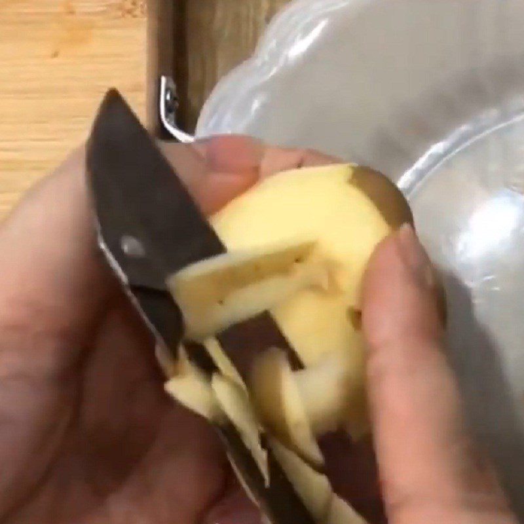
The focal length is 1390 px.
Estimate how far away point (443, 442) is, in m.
0.340
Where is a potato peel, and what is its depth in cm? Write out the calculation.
Location: (282, 405)
Edges: (259, 355), (310, 462)
Size in pixels = √((310 − 259)² + (462 − 355)²) = 119 px
Physical size ≈ 3.0 cm
Depth = focal length × physical size ÷ size in pixels = 1390 × 3.0 ÷ 119 = 35.0 cm
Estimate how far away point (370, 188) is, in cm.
36.9
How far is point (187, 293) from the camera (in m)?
0.346
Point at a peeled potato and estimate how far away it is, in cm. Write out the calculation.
Location: (338, 246)
Edges: (309, 168), (354, 433)
Size in pixels = √((354 − 309)² + (433 − 168)²) = 269 px
Physical size ≈ 7.0 cm
Depth = focal length × physical size ÷ size in pixels = 1390 × 7.0 ÷ 269 = 36.2 cm
